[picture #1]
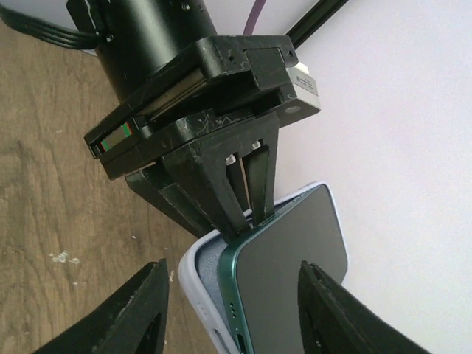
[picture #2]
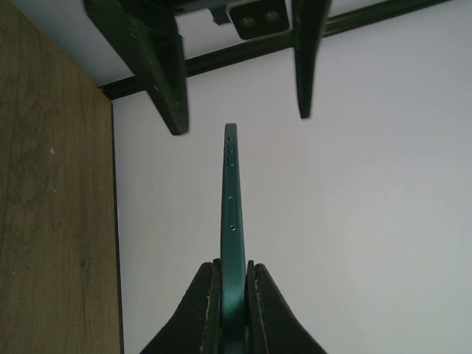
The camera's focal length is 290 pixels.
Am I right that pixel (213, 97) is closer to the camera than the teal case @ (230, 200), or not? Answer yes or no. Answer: No.
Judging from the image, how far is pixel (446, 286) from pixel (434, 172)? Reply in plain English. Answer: Straight line: 195mm.
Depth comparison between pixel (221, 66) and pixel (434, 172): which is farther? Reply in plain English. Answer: Pixel (221, 66) sits farther back.
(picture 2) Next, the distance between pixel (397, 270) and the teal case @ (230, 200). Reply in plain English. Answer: The distance is about 481mm.
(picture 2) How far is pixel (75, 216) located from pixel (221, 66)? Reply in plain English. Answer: It comes to 462mm.
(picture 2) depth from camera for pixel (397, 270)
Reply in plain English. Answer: Roughly 479mm from the viewpoint.
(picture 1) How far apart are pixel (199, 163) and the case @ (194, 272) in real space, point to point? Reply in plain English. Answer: Roughly 45mm.
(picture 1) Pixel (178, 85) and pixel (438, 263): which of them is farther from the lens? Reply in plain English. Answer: Pixel (438, 263), it's more distant.
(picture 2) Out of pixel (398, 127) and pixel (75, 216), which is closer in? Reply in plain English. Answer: Pretty sure it's pixel (75, 216).
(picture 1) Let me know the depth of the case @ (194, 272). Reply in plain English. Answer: 117mm from the camera.
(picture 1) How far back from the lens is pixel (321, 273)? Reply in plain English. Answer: Pixel (321, 273) sits about 83mm away.
